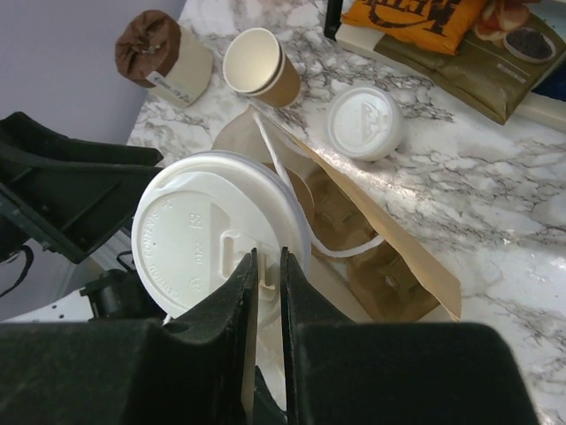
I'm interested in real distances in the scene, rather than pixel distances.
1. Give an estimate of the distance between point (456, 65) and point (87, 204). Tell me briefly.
The distance is about 40.3 cm.
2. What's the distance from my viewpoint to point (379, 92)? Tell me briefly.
Estimated at 42.9 cm.
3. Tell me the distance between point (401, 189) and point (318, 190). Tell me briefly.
I get 11.0 cm.
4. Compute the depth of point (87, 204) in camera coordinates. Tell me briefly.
It's roughly 22.8 cm from the lens.
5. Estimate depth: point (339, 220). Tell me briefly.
Point (339, 220) sits about 46.6 cm away.
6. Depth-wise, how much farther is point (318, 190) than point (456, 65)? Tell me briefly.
Point (318, 190) is 8.3 cm farther back.
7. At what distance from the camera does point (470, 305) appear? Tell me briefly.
I'd estimate 42.0 cm.
